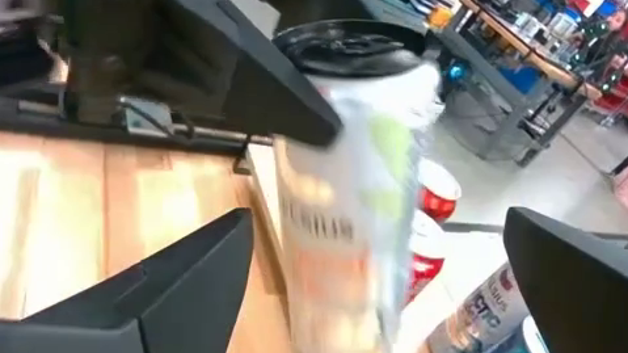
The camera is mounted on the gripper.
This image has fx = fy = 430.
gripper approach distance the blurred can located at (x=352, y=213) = 4 cm.
